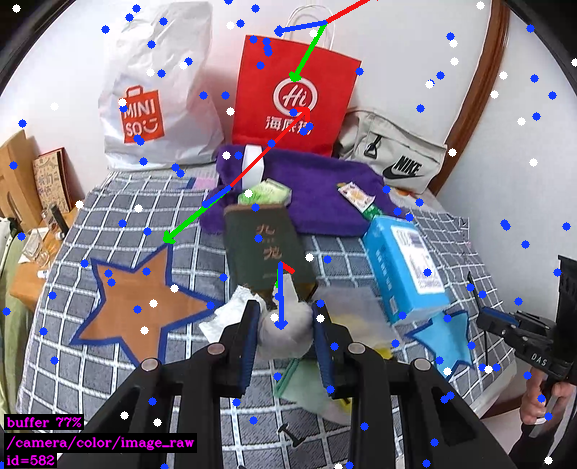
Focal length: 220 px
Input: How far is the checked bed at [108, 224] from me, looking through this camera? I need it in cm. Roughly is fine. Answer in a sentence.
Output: The z-distance from the camera to the checked bed at [108, 224] is 27 cm.
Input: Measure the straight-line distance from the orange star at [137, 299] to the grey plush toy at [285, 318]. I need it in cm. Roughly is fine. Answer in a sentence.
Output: The real-world distance between the orange star at [137, 299] and the grey plush toy at [285, 318] is approximately 20 cm.
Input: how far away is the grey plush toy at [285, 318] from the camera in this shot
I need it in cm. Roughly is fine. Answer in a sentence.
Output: From where the picture was taken, the grey plush toy at [285, 318] is about 11 cm away.
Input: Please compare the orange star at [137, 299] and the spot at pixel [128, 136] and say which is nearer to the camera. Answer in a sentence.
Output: Between the orange star at [137, 299] and the spot at pixel [128, 136], the one that comes first in depth is the orange star at [137, 299].
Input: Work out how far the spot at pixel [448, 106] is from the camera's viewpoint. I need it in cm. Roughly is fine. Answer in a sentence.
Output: Looking through the camera, the spot at pixel [448, 106] is about 47 cm away.
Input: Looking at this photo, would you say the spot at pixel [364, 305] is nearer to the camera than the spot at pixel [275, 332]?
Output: No
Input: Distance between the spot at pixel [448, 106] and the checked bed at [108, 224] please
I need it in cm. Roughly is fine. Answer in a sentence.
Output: The estimated distance from the checked bed at [108, 224] to the spot at pixel [448, 106] is 96 cm.
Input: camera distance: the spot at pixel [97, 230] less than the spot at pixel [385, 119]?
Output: Yes
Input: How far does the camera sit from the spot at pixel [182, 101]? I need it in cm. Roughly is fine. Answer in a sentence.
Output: By my estimate, the spot at pixel [182, 101] is 26 cm from the camera.
